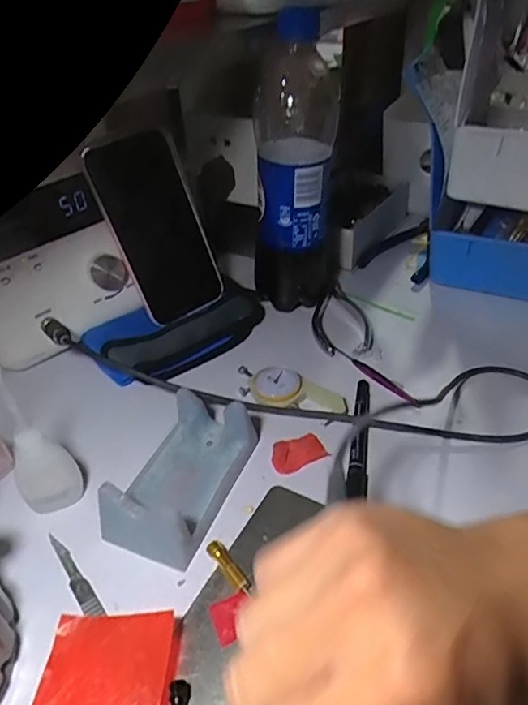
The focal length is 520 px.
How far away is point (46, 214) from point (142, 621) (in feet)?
1.031

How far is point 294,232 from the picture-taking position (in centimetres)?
44.6

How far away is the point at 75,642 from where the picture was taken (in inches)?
10.63

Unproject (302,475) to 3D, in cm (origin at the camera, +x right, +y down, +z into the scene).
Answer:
(2.6, 8.3, 35.0)

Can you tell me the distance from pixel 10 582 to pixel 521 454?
1.103 feet

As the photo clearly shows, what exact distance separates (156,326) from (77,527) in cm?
19.3

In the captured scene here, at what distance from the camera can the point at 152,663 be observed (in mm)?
252

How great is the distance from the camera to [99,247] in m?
0.441

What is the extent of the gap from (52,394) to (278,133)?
10.97 inches

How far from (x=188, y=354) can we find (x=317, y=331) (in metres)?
0.117

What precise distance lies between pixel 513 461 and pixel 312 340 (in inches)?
7.46

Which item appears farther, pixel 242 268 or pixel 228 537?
pixel 242 268

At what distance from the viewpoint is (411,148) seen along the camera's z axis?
0.635m

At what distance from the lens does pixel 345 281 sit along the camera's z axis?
54.8cm

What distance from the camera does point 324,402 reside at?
15.79 inches

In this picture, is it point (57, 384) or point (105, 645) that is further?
point (57, 384)

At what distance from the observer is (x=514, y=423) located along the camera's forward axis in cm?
37.4

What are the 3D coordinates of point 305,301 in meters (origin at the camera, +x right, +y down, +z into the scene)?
(0.041, -0.051, 0.511)

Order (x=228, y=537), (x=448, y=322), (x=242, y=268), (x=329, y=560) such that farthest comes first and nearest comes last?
(x=242, y=268)
(x=448, y=322)
(x=228, y=537)
(x=329, y=560)

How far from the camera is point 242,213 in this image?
0.568 metres

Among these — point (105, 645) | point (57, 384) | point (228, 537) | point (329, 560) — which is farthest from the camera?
point (57, 384)

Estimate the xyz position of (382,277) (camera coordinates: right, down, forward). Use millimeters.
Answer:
(128, -80, 552)

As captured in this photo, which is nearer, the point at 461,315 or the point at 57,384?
the point at 57,384
